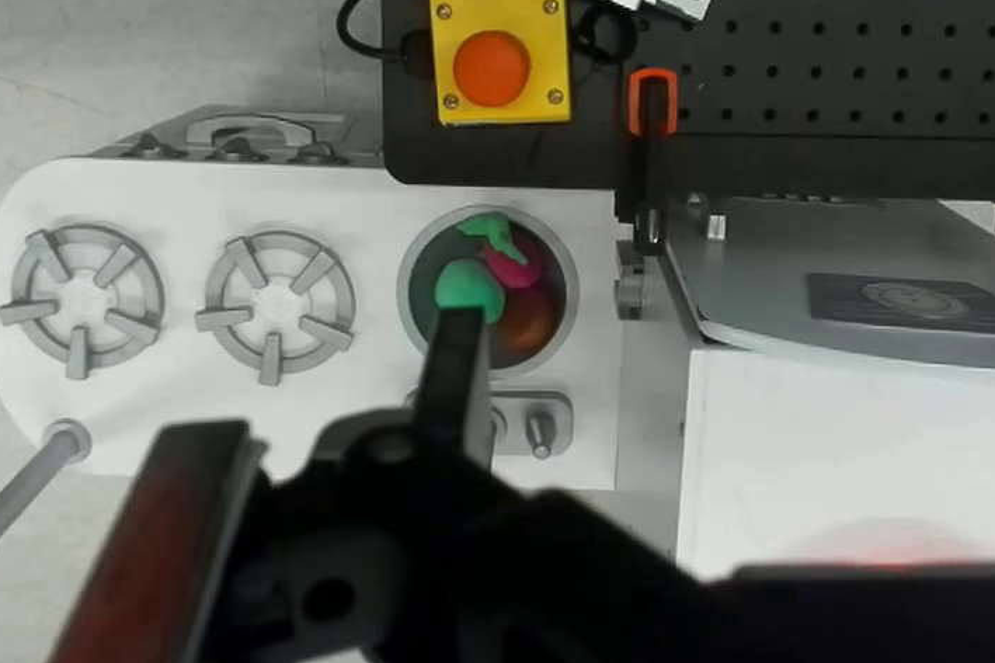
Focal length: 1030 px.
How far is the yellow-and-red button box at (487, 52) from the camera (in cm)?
56.1
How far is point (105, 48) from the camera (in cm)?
134.3
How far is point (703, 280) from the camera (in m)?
0.604
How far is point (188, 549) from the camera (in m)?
0.097
